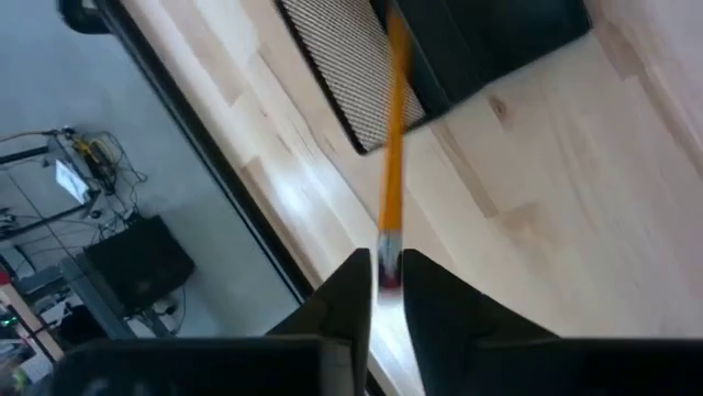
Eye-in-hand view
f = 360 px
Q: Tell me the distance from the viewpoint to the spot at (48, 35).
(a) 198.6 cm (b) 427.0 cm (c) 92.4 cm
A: (a) 198.6 cm
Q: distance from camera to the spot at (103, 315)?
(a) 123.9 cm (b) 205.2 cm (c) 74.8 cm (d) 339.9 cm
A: (b) 205.2 cm
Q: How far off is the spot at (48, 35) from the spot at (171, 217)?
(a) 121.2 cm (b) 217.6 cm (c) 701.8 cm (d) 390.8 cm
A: (a) 121.2 cm
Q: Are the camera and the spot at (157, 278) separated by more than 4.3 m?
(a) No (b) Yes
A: (a) No
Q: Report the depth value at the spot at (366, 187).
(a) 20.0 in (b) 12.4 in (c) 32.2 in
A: (b) 12.4 in
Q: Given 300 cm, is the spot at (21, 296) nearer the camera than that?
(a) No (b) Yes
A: (b) Yes
